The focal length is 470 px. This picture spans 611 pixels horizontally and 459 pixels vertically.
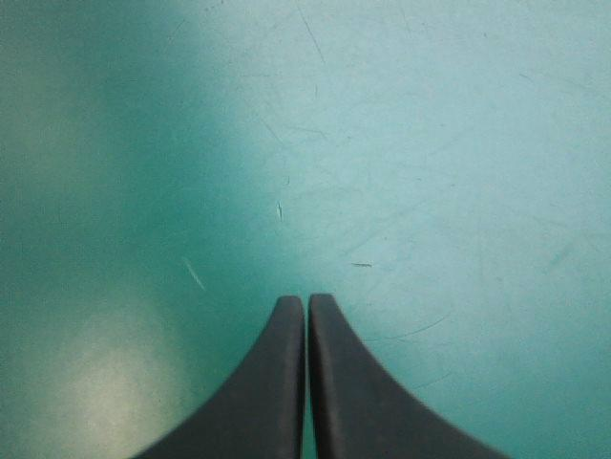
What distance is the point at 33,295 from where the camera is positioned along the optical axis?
0.24 m

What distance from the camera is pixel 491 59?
262mm

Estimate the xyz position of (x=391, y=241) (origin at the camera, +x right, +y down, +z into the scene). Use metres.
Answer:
(0.046, 0.018, 0.244)

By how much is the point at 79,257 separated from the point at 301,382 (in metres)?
0.19

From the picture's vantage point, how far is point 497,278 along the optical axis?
0.784ft

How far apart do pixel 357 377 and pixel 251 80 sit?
0.697 feet

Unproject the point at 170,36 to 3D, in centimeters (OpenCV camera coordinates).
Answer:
(-7.5, -9.6, 27.0)

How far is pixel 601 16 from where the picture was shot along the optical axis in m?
0.27

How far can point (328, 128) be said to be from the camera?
0.26 m

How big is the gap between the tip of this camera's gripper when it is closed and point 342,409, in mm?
51

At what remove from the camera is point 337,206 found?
24.8 centimetres

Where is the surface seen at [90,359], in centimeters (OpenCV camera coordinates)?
(-10.5, 7.6, 23.7)

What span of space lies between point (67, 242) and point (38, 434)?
93 mm

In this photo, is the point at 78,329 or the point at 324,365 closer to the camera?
the point at 324,365

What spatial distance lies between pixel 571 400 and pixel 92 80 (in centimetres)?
29.6

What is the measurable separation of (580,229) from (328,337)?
0.20 meters

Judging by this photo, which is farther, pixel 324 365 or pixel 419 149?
pixel 419 149

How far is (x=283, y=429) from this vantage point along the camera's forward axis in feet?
0.21

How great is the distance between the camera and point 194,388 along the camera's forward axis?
23.2 cm

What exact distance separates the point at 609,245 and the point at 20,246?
30.2 centimetres

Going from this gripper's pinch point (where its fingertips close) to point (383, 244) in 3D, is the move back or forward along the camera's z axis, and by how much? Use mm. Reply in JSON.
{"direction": "forward", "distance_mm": 124}

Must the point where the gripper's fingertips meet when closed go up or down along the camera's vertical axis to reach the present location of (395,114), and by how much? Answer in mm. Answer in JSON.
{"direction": "up", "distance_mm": 82}

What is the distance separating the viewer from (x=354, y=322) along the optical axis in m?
0.24

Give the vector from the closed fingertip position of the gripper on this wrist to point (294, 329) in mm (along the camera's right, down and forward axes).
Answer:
(-3, -6, -23)
